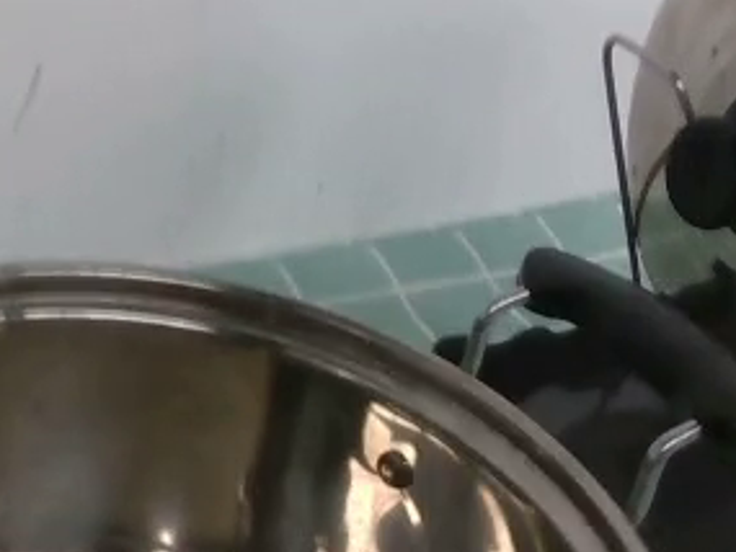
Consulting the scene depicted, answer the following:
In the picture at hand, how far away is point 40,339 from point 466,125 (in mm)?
355

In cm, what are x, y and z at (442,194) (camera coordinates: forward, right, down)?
(73.7, 3.5, -3.8)

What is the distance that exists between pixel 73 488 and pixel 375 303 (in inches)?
10.42

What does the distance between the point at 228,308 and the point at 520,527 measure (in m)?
0.096

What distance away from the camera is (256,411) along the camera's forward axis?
0.412 meters

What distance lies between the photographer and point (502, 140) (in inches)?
29.17

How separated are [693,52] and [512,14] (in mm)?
127

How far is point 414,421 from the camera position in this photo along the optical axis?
0.395m

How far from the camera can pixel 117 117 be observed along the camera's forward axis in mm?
597

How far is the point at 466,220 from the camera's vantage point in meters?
0.745

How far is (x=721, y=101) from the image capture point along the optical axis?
0.569 m

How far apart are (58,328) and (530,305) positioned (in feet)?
0.400

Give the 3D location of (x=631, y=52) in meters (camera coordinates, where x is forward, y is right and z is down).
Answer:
(0.728, 0.118, -0.100)

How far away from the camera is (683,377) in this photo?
14.67 inches

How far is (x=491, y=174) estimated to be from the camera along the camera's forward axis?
2.462 ft

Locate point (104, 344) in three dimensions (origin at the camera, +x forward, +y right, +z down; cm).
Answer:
(40.4, -6.9, 1.8)

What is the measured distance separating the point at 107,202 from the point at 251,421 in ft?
0.738

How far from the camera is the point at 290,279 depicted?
66.6 cm
